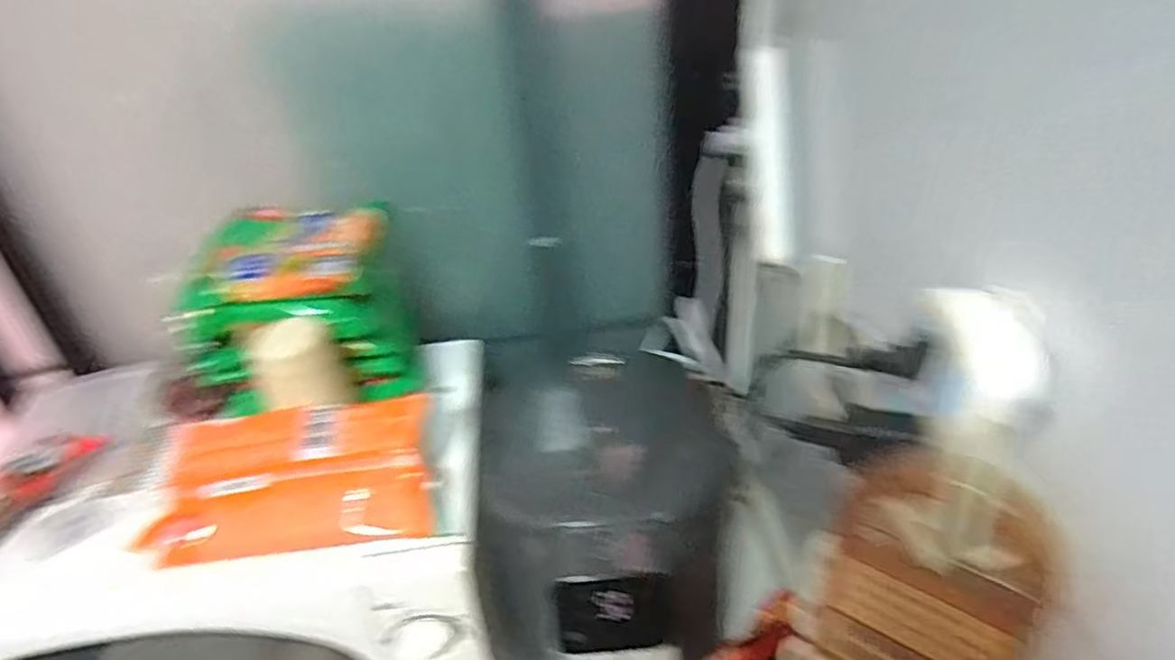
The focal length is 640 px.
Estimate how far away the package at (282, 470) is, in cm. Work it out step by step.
Endpoints: (130, 544), (433, 508)
Actual size ≈ 25.2 cm
Size in pixels = √((433 - 130)² + (544 - 508)²) = 305 px
Distance = focal length · actual size / size in pixels = 640 · 25.2 / 305 = 52.9 cm
